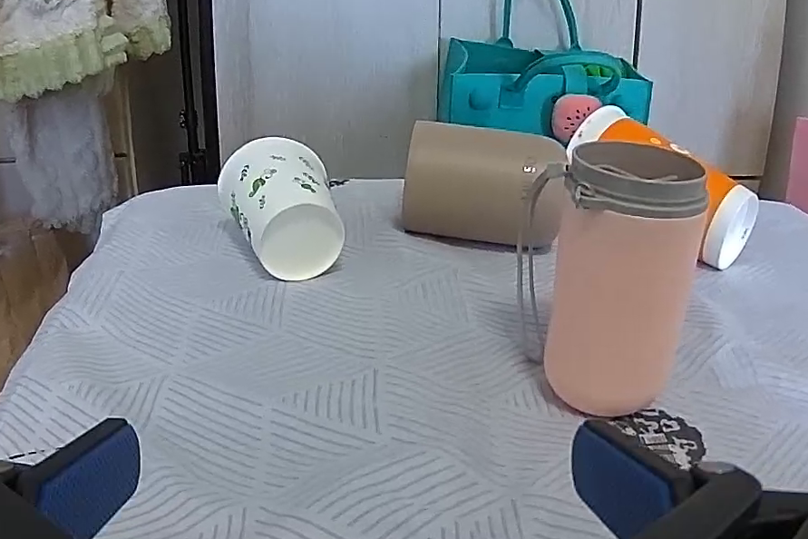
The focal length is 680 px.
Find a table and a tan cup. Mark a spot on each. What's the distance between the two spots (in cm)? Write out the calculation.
Table: pixel (341, 361), depth ≈ 32.3 cm
Tan cup: pixel (477, 195), depth ≈ 41.6 cm
Gap across the image ≈ 12.3 cm
Depth gap = 41.6 - 32.3 = 9.3 cm
Total distance = sqrt(gap across the image^2 + depth gap^2) = sqrt(12.3^2 + 9.3^2) = 15.4 cm
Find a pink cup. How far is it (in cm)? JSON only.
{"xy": [622, 289], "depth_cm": 25.2}
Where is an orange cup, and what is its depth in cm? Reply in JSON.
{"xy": [723, 194], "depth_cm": 40.0}
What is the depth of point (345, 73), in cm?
100.6
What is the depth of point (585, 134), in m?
0.467
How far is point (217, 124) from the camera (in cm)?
102.5
